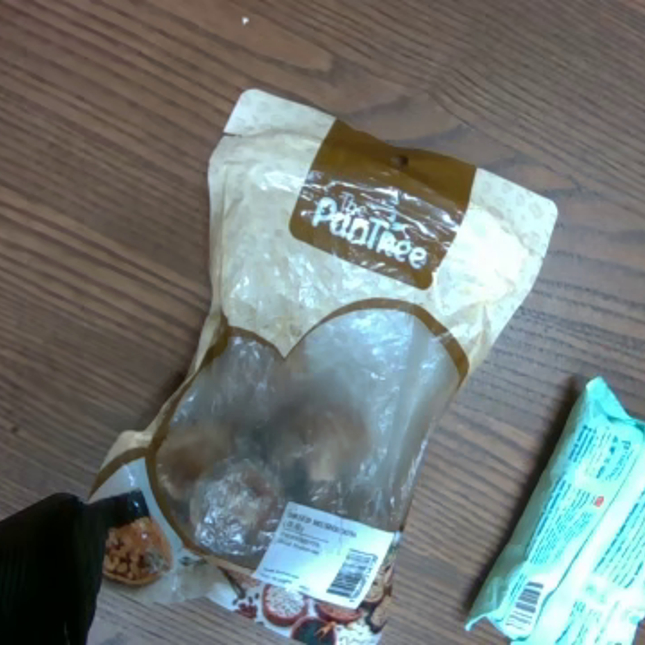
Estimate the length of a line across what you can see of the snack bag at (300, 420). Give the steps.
True size ≈ 20.8 cm
Opposite edges: (232, 610), (398, 148)
Size in pixels = √((398 − 232)² + (610 − 148)²) = 491 px
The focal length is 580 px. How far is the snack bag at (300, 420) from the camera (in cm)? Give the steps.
Distance = focal length × true size / size in pixels = 580 × 20.8 / 491 = 24.6 cm
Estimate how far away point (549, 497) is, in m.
0.261
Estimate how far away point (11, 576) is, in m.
0.076
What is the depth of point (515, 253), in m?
0.265
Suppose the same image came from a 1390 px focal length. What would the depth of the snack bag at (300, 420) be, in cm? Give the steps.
Distance = focal length × true size / size in pixels = 1390 × 20.8 / 491 = 58.9 cm
